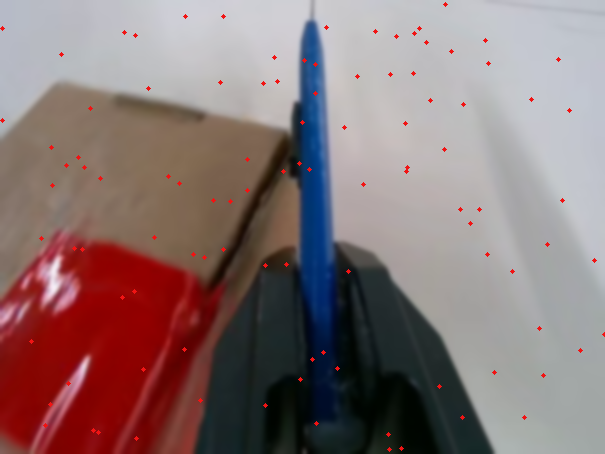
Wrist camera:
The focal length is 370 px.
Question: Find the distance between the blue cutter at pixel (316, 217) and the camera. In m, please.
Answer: Roughly 0.079 m from the viewpoint.

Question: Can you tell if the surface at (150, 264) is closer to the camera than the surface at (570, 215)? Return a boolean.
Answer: True

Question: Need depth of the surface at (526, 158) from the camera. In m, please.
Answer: It's about 0.172 m away.

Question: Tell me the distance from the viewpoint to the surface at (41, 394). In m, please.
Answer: The surface at (41, 394) sits about 0.085 m away.

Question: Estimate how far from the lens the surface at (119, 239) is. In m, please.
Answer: Estimated at 0.102 m.

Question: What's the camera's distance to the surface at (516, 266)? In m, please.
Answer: Approximately 0.146 m.

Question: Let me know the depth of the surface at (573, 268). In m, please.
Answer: 0.143 m from the camera.

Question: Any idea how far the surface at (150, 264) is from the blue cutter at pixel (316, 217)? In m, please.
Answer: Just about 0.047 m.

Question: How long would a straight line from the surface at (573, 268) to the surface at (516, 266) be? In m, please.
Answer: Best guess: 0.021 m.

